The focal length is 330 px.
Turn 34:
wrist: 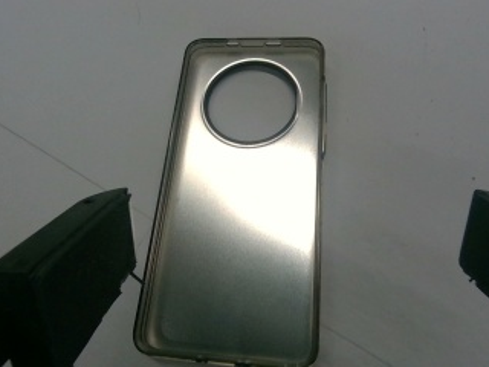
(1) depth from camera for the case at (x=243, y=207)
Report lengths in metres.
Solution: 0.167 m
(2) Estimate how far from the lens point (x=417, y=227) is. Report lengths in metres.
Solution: 0.151 m
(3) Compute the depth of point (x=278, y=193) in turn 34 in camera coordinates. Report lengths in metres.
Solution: 0.167 m
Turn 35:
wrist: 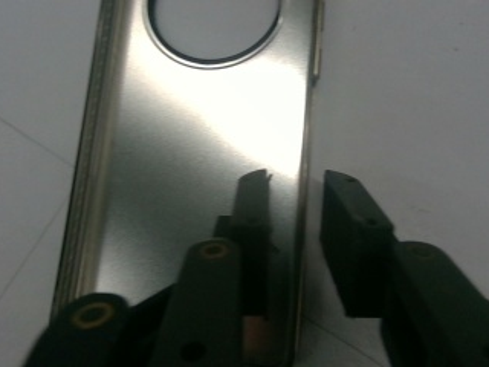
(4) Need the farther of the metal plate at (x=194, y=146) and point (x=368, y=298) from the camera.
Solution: the metal plate at (x=194, y=146)
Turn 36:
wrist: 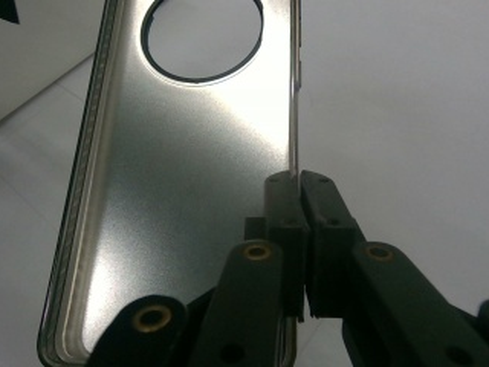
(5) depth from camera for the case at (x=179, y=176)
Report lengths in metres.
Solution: 0.102 m
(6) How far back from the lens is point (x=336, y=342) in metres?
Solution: 0.181 m
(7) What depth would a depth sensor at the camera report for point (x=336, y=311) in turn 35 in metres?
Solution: 0.105 m
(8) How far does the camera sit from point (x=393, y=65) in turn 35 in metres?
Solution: 0.115 m
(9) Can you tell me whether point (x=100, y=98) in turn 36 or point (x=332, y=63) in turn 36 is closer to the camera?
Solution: point (x=100, y=98) in turn 36
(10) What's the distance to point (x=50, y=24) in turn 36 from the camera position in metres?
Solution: 0.297 m
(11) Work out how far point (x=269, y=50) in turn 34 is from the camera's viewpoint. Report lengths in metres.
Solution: 0.194 m
